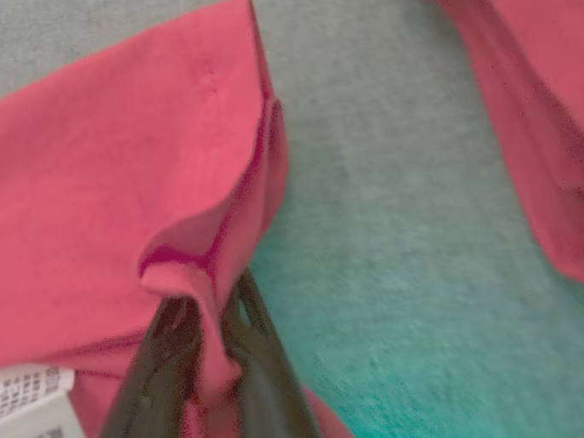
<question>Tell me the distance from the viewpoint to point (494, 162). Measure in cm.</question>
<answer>11.5 cm.</answer>
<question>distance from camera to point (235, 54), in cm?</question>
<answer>10.2 cm.</answer>
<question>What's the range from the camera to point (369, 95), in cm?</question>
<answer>12.2 cm.</answer>
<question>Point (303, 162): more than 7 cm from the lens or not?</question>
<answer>Yes.</answer>
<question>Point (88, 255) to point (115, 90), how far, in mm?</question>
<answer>43 mm.</answer>
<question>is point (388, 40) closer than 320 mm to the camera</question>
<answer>Yes.</answer>
